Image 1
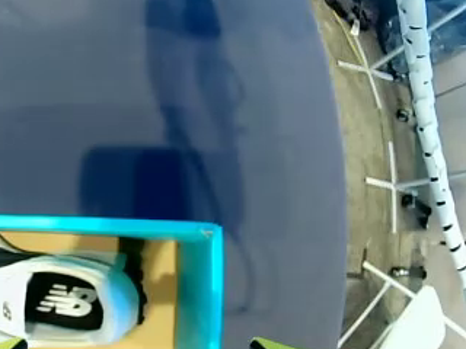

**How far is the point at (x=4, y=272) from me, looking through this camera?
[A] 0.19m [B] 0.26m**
[A]

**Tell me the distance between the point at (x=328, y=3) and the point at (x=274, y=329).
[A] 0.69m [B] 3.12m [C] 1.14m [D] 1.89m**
[D]

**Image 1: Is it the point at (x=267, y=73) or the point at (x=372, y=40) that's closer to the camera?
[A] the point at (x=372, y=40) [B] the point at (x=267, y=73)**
[B]

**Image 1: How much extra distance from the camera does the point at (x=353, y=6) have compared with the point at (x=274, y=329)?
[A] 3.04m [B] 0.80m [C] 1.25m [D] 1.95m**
[C]

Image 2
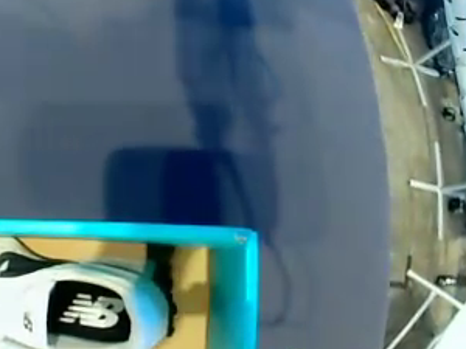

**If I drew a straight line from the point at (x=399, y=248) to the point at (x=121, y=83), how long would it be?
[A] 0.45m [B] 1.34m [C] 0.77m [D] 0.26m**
[B]

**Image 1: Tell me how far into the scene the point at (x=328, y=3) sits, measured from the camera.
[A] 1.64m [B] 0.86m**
[A]

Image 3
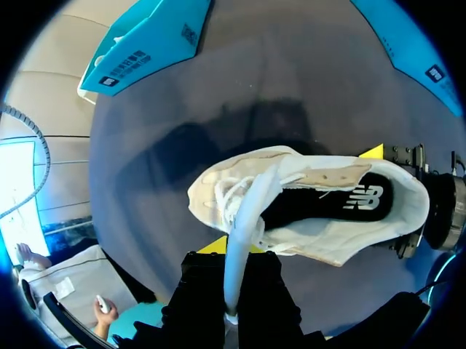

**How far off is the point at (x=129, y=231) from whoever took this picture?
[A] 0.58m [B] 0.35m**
[B]

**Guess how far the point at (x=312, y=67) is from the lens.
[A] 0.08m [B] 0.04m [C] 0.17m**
[C]

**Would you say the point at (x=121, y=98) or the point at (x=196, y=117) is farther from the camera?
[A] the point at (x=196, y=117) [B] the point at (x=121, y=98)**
[B]

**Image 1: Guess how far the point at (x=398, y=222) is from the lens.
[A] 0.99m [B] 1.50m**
[B]

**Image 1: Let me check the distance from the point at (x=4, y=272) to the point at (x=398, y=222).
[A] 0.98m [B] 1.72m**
[B]

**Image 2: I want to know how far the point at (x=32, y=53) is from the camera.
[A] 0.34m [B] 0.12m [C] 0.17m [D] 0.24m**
[A]

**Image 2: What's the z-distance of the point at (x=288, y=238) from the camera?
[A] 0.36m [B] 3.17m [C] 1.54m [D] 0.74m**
[A]

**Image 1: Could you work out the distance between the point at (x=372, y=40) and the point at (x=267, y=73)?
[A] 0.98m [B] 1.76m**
[B]

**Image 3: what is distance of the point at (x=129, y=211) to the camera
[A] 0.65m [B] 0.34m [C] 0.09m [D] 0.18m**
[B]

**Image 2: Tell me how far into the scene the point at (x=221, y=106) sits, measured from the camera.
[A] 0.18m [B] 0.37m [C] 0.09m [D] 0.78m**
[B]

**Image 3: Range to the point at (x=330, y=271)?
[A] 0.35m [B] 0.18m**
[B]

